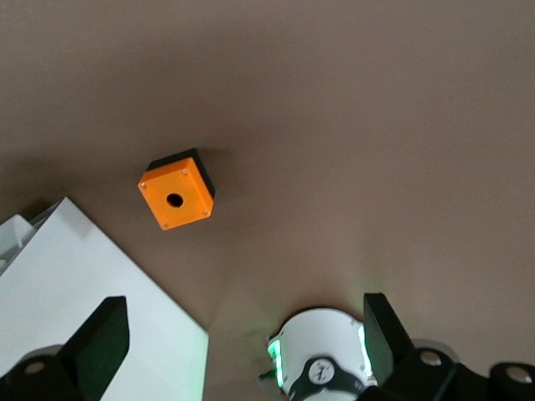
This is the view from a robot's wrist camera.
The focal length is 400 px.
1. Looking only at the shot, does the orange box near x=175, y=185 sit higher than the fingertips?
Yes
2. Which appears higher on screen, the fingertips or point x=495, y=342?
The fingertips
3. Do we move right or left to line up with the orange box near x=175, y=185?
Left
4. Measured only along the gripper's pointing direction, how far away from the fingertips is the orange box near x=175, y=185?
Roughly 0.351 metres
